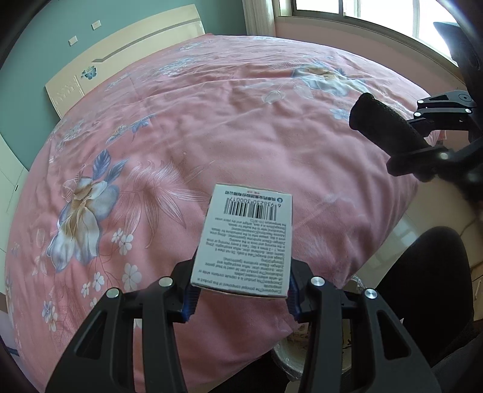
**Question:** For a two-finger grasp, how wide is the carton? (Unit: millimetres) Digits only.
**Answer:** 42

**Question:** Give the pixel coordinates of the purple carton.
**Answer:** Can't see any purple carton

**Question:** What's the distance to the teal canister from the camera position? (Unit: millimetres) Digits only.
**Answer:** No teal canister visible

